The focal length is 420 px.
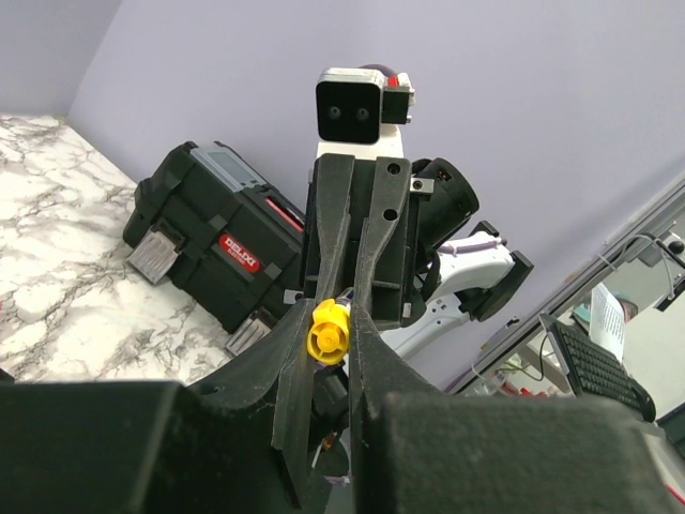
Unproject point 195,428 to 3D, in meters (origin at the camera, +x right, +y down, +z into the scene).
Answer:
(-0.012, 0.013, 0.033)

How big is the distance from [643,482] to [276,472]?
47 millimetres

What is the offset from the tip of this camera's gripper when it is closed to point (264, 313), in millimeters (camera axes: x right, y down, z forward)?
(-126, 65, 540)

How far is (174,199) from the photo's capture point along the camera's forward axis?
0.68 m

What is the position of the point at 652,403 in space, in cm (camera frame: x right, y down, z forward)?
(65.8, 30.2, 88.8)

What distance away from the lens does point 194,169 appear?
26.78 inches

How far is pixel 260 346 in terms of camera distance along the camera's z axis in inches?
3.95

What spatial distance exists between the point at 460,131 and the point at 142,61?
2.166 feet

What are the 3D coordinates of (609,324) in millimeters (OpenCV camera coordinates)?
(640, 152, 1006)

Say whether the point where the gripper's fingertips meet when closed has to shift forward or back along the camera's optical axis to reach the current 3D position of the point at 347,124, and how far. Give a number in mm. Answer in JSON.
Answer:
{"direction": "forward", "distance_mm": 119}

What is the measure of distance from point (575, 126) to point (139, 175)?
892 mm

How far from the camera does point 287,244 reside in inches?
26.68

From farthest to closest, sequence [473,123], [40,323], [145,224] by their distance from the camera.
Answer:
[473,123] → [145,224] → [40,323]

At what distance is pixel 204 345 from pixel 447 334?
49.6cm

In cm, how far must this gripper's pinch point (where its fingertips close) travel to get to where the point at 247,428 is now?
10.3

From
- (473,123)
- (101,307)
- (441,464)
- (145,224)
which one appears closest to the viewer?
(441,464)

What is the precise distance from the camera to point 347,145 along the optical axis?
0.906 ft

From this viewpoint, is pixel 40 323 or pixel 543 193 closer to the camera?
pixel 40 323

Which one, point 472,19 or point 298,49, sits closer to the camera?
point 472,19

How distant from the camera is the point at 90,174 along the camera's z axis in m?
0.82

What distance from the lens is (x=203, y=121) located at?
0.87 meters

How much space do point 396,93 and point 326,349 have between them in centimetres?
20.7

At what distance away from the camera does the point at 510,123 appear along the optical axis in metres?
0.76

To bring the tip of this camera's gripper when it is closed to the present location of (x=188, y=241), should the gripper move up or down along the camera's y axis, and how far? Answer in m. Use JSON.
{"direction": "up", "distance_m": 0.053}

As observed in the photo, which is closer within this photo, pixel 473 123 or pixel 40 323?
pixel 40 323

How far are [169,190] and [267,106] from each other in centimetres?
28.5

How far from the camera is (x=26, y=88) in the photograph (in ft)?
2.60
